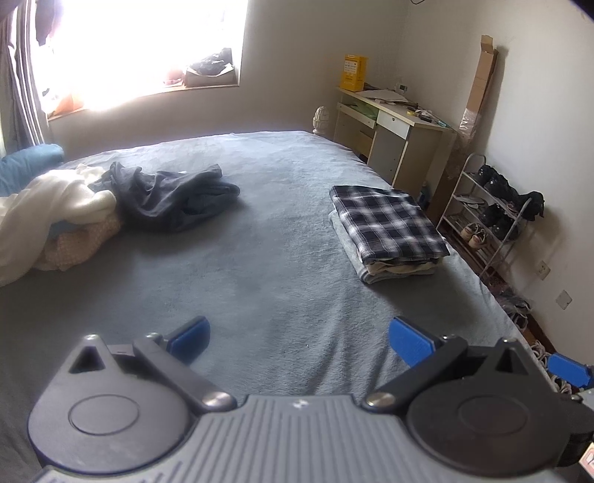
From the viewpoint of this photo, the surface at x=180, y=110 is 159.0 cm away.
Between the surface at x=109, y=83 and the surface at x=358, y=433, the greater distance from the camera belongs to the surface at x=109, y=83.
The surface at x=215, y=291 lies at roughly 34.8 cm from the camera.
